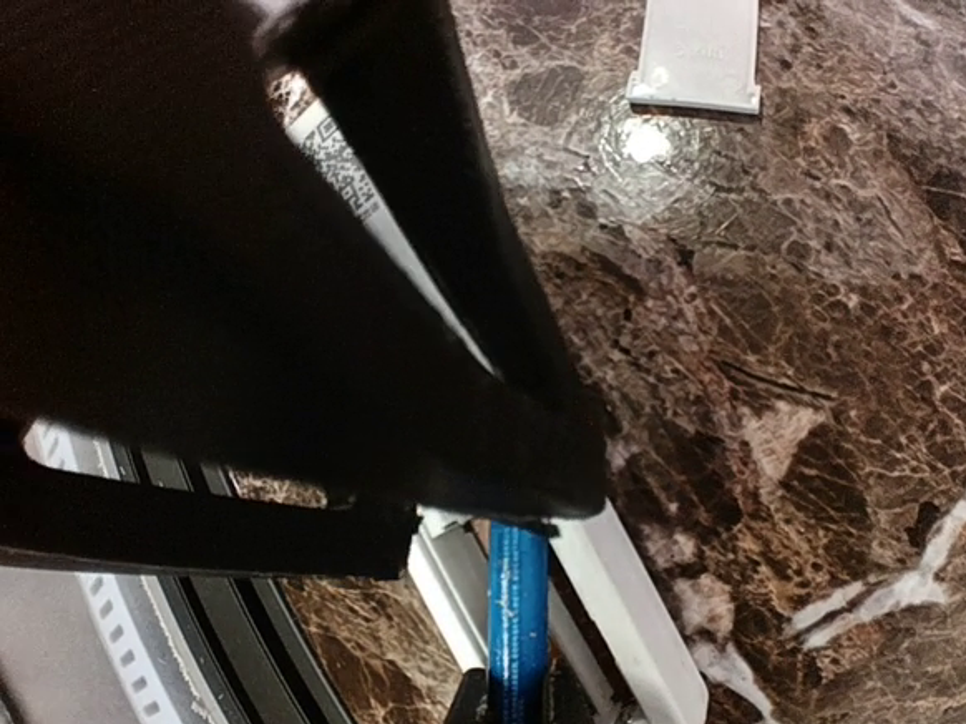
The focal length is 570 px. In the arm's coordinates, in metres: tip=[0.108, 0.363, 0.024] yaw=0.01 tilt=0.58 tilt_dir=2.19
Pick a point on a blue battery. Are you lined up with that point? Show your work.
Blue battery: at (518, 630)
Where the gripper would land: (517, 688)
Offset right in the image ~ 0.002 m
Offset up in the image ~ 0.014 m
Image right, in the arm's axes = (cos(yaw), sin(yaw)) = (cos(0.01), sin(0.01)) = (1.000, 0.010)
Image up, in the arm's axes = (-sin(yaw), cos(yaw)) = (-0.010, 1.000)
Move = offset right * image right + offset up * image up = 0.002 * (1.000, 0.010) + 0.014 * (-0.010, 1.000) = (0.002, 0.014) m
New position = tip + move = (0.108, 0.363) + (0.002, 0.014) = (0.110, 0.377) m
Distance to move = sqrt(0.002**2 + 0.014**2) = 0.014 m
Lined up (within 0.02 m)? 0.014 < 0.02, so yes
